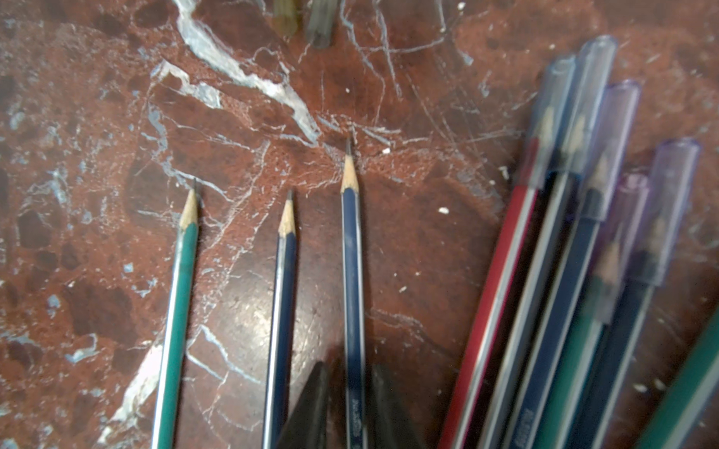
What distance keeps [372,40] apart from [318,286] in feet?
0.311

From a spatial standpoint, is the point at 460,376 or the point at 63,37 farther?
the point at 63,37

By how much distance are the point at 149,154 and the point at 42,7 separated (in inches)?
3.64

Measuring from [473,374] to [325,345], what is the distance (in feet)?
0.171

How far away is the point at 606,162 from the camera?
9.1cm

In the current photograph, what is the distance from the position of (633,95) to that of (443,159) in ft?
0.205

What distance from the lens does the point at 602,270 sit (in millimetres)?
89

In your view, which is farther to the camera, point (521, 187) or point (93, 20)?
point (93, 20)

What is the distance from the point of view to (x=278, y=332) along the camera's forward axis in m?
0.096

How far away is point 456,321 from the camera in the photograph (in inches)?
3.83

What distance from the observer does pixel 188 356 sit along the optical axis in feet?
0.336

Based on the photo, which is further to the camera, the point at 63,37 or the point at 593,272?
the point at 63,37

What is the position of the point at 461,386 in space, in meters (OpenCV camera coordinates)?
(0.034, 0.051, 0.091)

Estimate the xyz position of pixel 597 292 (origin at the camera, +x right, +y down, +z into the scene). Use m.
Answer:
(0.077, 0.021, 0.089)

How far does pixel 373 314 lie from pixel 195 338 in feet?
0.237

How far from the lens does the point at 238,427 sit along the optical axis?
99mm

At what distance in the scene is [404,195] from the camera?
0.333 ft

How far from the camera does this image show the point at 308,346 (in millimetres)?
100

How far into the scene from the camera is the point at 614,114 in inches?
3.62

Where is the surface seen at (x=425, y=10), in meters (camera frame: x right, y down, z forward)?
(0.026, -0.080, 0.106)

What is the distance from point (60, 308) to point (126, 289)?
0.033m
